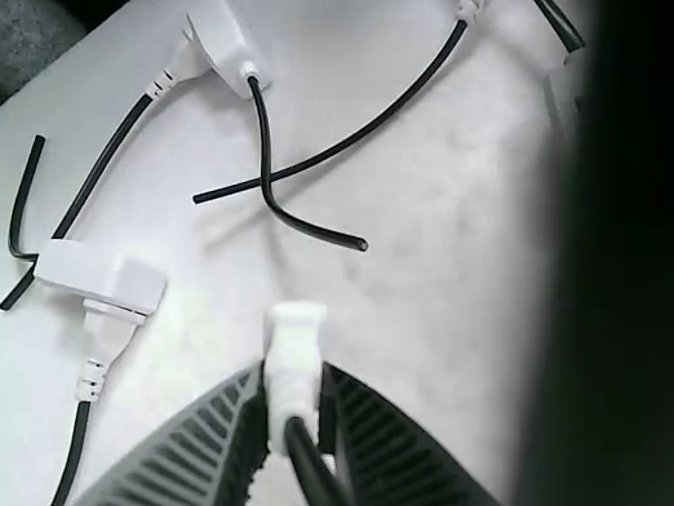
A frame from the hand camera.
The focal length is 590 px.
the white angled plug at column 217, row 41 z distance from camera: 9.6 in.
sensor-to-spot at column 310, row 124 distance: 9.2 in.
depth to the spot at column 522, row 247: 7.4 in.
which farther the white connector at column 295, row 351 or the spot at column 397, row 266: The spot at column 397, row 266.
measured depth of the spot at column 85, row 447: 8.6 in.
camera depth of the spot at column 120, row 85: 11.5 in.
the spot at column 252, row 143 depth from viewpoint: 9.6 in.
